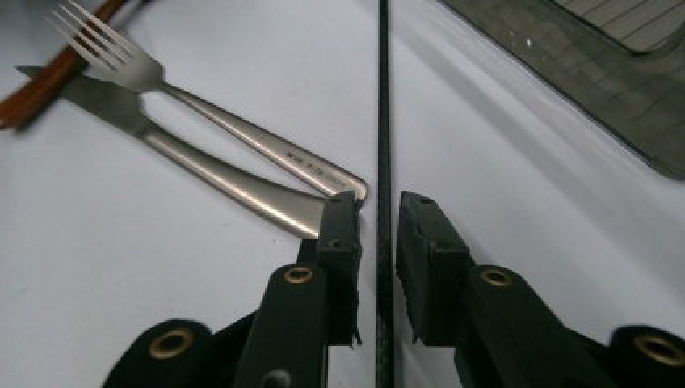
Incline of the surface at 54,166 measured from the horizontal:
0 degrees
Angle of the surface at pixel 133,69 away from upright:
85 degrees
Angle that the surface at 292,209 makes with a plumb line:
90 degrees
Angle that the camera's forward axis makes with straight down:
28 degrees
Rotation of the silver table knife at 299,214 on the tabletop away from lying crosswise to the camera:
33 degrees
